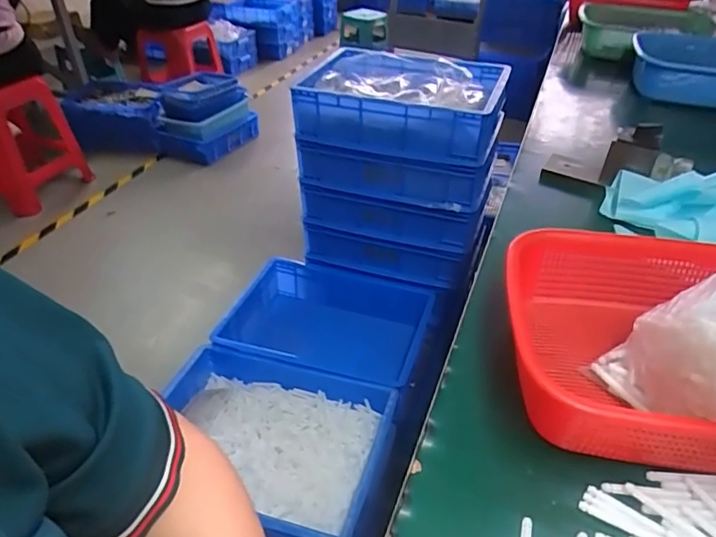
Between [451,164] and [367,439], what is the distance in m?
0.543

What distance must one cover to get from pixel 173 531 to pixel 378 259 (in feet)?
3.219

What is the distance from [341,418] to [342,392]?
4.8 centimetres

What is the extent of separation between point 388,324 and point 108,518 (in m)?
1.025

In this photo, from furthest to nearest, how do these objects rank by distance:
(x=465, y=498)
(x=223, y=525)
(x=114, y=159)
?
(x=114, y=159)
(x=465, y=498)
(x=223, y=525)

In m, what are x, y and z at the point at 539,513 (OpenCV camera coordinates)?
(0.119, 0.160, 0.347)

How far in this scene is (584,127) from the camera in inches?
32.55

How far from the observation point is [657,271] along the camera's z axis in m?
0.478

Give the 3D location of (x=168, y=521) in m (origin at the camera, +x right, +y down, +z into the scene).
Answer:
(-0.100, 0.133, 0.286)

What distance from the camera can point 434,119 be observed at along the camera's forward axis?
99.7 centimetres

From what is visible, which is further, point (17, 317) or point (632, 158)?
point (632, 158)

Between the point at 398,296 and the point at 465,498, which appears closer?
the point at 465,498

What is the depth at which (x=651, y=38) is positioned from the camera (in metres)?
0.973

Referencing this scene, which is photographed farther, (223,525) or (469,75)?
(469,75)

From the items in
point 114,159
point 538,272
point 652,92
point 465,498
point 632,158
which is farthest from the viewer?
point 114,159

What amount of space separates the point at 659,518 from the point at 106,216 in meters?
2.146

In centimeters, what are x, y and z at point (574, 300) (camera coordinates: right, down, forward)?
(20.6, 3.0, 50.2)

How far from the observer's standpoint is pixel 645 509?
13.67 inches

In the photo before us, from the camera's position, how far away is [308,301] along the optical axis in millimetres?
1304

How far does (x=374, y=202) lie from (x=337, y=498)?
1.945 feet

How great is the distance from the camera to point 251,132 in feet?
7.966

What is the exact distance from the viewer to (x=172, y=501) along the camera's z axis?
29.7 cm

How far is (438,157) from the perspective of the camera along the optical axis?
40.95 inches
